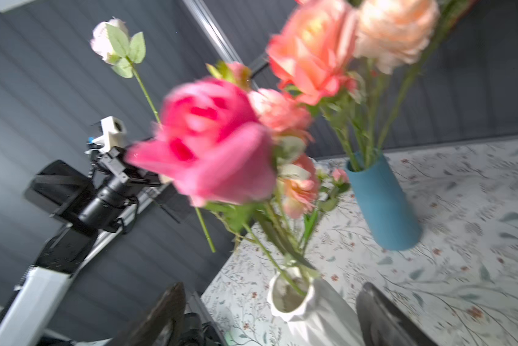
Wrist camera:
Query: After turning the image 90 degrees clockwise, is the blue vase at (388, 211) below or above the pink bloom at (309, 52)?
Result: below
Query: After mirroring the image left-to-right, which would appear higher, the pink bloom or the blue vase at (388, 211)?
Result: the pink bloom
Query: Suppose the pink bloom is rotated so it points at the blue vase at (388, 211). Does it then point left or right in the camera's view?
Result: right
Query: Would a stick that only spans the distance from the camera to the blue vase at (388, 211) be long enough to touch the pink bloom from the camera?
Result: yes
